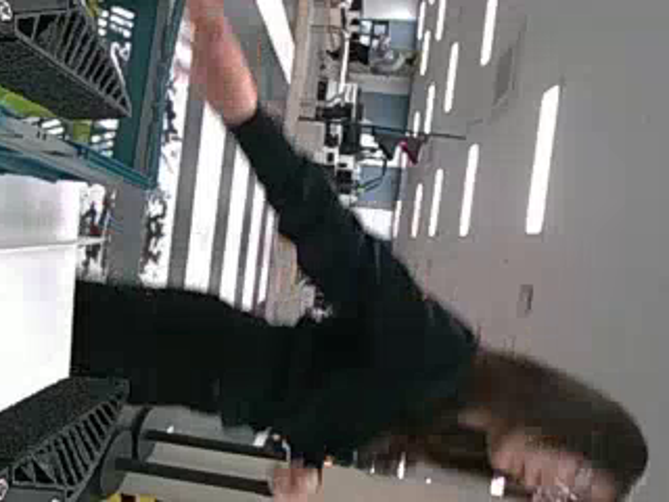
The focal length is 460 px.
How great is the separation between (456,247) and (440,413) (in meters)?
6.07

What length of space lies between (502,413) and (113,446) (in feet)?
6.97

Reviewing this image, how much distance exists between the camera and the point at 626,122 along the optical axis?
293.1 cm

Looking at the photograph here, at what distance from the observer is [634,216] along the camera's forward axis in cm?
272.5

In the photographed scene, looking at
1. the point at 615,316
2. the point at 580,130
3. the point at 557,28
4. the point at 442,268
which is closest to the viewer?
the point at 615,316

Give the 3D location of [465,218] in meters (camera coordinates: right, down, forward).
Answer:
(1.779, -0.448, 6.388)

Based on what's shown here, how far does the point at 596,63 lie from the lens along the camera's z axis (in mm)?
3408

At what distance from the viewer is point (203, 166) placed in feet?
10.48

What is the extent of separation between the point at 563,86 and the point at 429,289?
4.86 m

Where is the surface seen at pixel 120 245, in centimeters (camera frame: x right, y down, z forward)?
(-104.6, -2.6, 213.2)

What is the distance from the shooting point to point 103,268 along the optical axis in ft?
6.56

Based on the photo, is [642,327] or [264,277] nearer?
[642,327]

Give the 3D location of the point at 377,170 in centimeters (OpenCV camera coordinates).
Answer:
(109.6, -211.8, 1202.3)

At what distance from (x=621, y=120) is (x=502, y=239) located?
200.3 centimetres

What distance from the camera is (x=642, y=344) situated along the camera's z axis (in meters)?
2.52

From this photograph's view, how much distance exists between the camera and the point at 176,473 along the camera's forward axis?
7.311 ft

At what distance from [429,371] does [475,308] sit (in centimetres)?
489.6

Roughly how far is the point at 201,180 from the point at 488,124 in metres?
4.15

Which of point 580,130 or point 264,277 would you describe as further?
point 264,277

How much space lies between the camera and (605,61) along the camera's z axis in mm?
3279

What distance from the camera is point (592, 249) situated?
123.03 inches

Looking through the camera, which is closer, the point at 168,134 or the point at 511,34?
the point at 168,134

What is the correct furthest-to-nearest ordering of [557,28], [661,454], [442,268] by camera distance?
1. [442,268]
2. [557,28]
3. [661,454]
